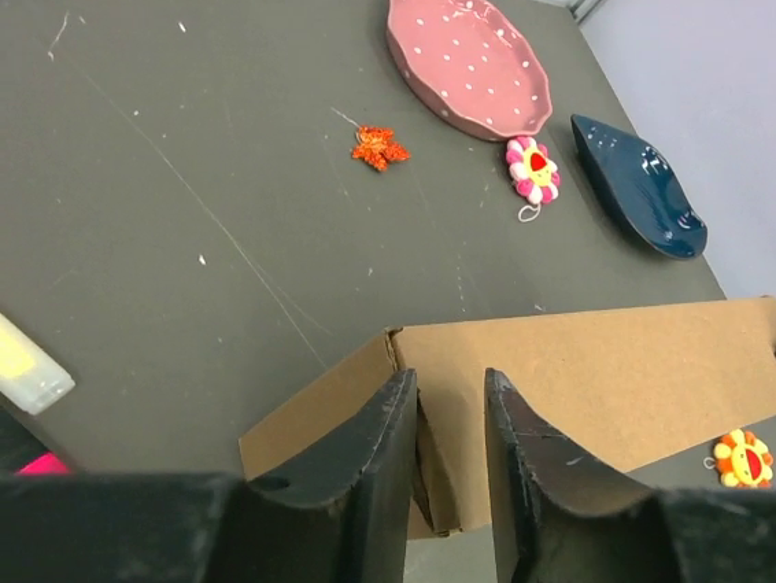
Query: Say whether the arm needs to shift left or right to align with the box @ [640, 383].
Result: Right.
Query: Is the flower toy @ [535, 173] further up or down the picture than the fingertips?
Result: Up.
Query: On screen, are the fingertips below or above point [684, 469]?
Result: Above.
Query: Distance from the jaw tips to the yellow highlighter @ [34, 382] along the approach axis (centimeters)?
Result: 5.2 cm.
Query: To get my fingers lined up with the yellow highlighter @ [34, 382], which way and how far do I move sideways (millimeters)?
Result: 192 mm left.
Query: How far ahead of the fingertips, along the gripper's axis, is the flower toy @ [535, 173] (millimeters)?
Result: 354 mm.
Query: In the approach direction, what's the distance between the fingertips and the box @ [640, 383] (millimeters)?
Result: 33 mm.
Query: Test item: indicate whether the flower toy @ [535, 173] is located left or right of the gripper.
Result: Right.
